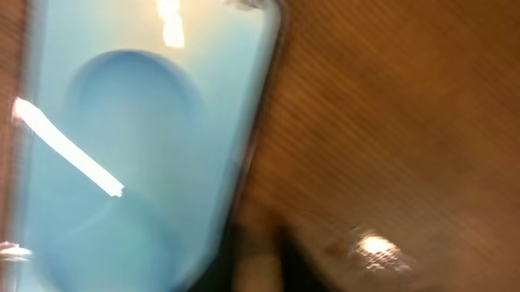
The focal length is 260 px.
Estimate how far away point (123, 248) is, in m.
0.098
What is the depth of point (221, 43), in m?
0.084
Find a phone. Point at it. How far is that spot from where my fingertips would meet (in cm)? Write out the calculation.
Where the fingertips would meet: pixel (257, 239), depth ≈ 9.5 cm
Phone: pixel (138, 104), depth ≈ 8.9 cm
Ahead = object depth - fingertip depth = 8.9 - 9.5 = -0.6 cm
Right of the fingertips ≈ -4.0 cm
Down from the fingertips ≈ -4.8 cm
Total distance = √(ahead² + right² + down²) = √((-0.6)² + (-4.0)² + (-4.8)²) = 6.3 cm
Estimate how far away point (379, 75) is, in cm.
8.7
